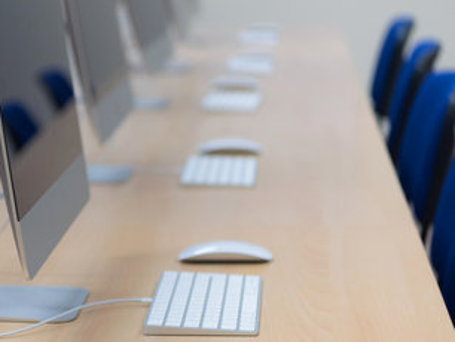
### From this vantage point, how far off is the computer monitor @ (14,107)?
about 1.30 m

